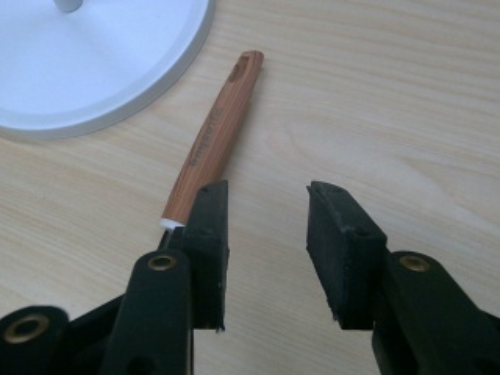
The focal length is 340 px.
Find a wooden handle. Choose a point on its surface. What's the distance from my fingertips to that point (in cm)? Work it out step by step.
Where the fingertips would meet: at (266, 213), depth ~ 11.2 cm
Wooden handle: at (202, 167), depth ~ 18.3 cm
Forward = object depth - fingertip depth = 18.3 - 11.2 = 7.1 cm
Right of the fingertips ~ -2.9 cm
Down from the fingertips ~ -1.9 cm
Straight-line distance = sqrt(forward**2 + right**2 + down**2) = sqrt(7.1**2 + (-2.9)**2 + (-1.9)**2) = 7.9 cm
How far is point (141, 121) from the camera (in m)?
0.22
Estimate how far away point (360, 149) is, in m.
0.20
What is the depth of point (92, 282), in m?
0.19
